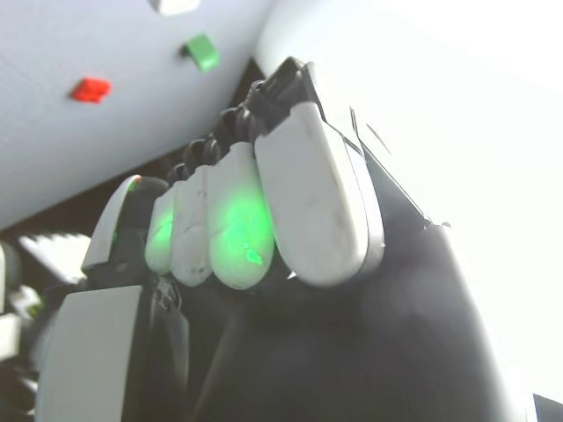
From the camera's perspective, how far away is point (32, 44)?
0.908 feet

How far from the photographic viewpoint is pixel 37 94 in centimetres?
35.6

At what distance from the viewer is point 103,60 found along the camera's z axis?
372mm

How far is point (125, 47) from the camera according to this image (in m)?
0.374

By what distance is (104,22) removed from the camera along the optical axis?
1.024ft

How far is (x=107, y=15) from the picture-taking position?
0.307 meters

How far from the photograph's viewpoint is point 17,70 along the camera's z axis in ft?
0.977
